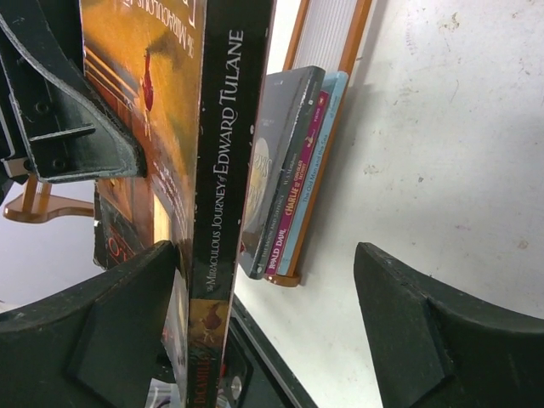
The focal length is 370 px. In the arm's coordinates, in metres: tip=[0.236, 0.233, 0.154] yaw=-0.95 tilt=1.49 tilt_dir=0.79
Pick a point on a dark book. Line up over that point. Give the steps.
Dark book: at (293, 85)
Spot straight below the gripper: (264, 248)
Gap right in the image ≈ -0.106 m, ignoring height (the point only appears right of the landing spot because of the viewpoint)
Gap up in the image ≈ 0.235 m
Image right, in the arm's axes = (cos(yaw), sin(yaw)) = (cos(-0.95), sin(-0.95)) = (0.582, -0.813)
Image up, in the arm's axes = (-sin(yaw), cos(yaw)) = (0.813, 0.582)
Move = gap right * image right + gap up * image up = -0.106 * (0.582, -0.813) + 0.235 * (0.813, 0.582) = (0.129, 0.223) m
New position = tip + move = (0.236, 0.233) + (0.129, 0.223) = (0.365, 0.456) m
Distance to move = sqrt(0.129^2 + 0.223^2) = 0.258 m
Already lined up (within 0.02 m)? 0.258 >= 0.02, so no
